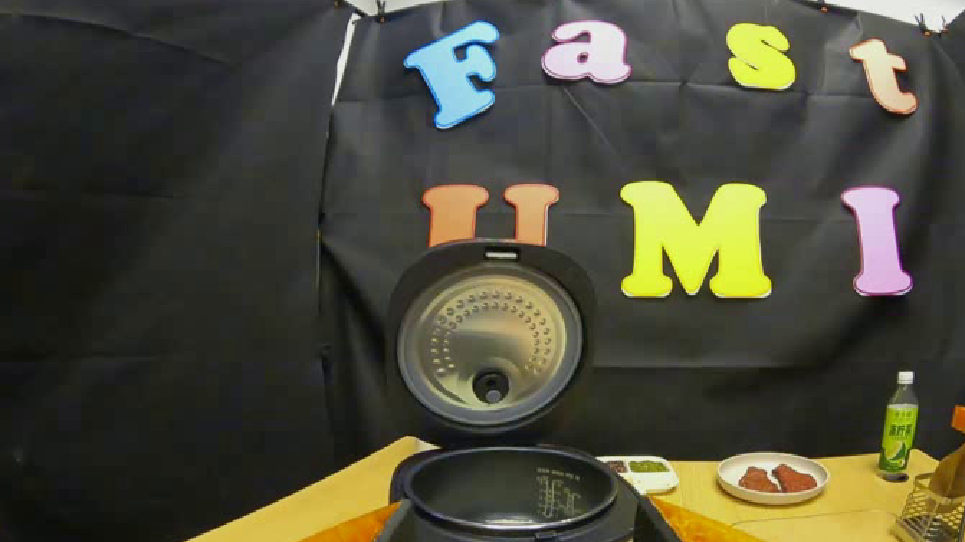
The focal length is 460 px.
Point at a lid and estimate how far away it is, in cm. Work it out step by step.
Position in the image: (492, 295)
Edges: (390, 342), (587, 342)
Size in the image = 587 - 390 = 197 px
Real size ≈ 20.2 cm
Distance from the camera = focal length · real size / size in the image = 460 · 20.2 / 197 = 47.2 cm
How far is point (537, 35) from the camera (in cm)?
95.6
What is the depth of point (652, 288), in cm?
90.8
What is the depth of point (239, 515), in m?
0.744
